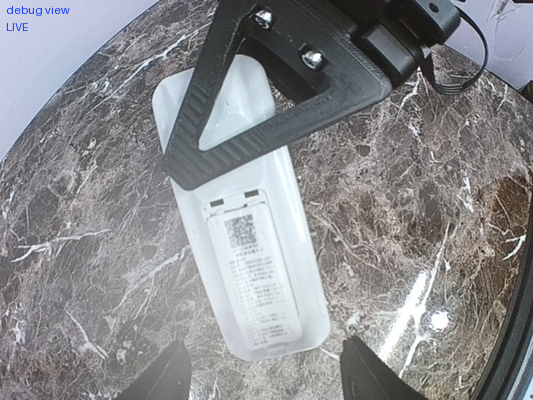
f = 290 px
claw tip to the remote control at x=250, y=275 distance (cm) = 3.0
